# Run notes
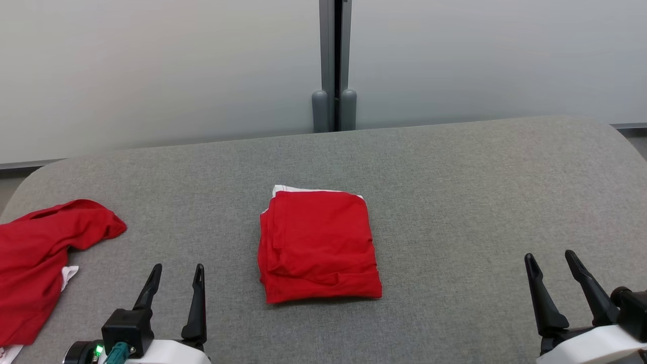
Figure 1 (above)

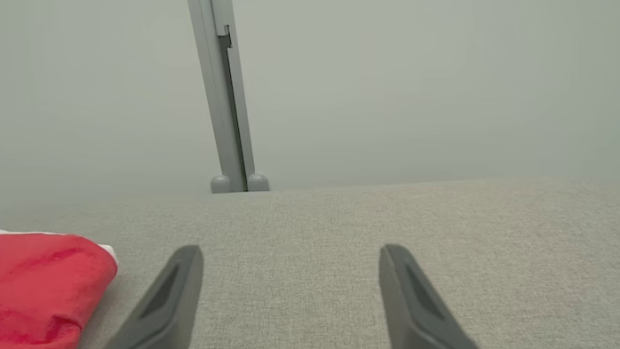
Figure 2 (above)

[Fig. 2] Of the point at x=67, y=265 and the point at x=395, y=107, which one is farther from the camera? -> The point at x=395, y=107.
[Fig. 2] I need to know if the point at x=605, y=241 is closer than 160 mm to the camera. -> no
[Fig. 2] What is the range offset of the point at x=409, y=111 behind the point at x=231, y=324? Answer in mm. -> Depth difference is 477 mm.
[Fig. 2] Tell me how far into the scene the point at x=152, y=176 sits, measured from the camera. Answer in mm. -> The camera is 837 mm from the point at x=152, y=176.
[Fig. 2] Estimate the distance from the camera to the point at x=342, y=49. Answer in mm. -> About 729 mm.
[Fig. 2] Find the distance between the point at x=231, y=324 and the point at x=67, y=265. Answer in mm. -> About 124 mm apart.
